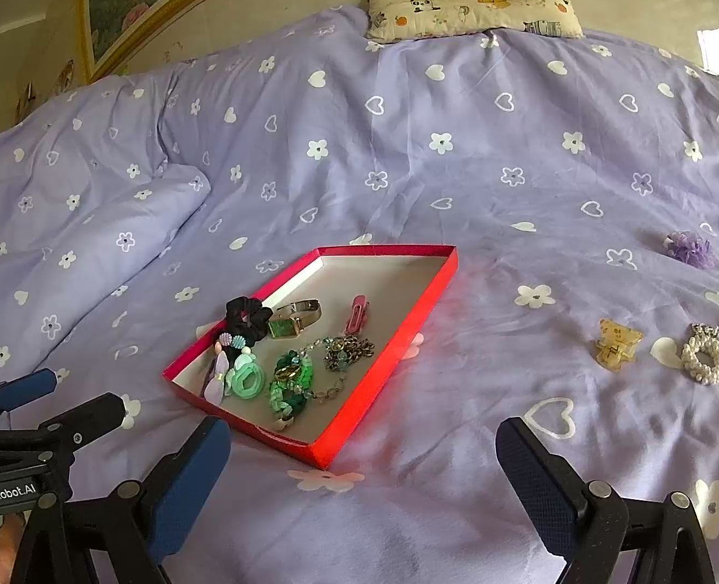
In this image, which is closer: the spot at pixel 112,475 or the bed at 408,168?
the spot at pixel 112,475
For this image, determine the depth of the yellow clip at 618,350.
20.1 cm
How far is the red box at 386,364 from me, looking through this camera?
24.4 cm
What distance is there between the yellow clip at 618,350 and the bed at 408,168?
47.5 cm
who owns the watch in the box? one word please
unknown
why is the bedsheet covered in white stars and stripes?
it's actually hearts and flowers
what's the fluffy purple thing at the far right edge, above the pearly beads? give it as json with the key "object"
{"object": "purple scrunchie"}
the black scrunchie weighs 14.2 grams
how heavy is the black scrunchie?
the black scrunchie weighs 14.2 grams.
